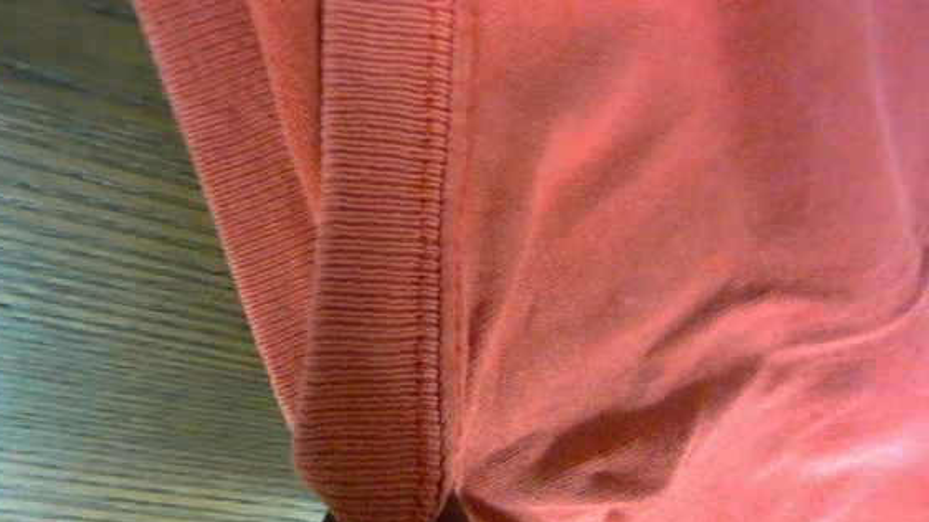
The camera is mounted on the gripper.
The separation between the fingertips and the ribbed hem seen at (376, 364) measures 29 mm.
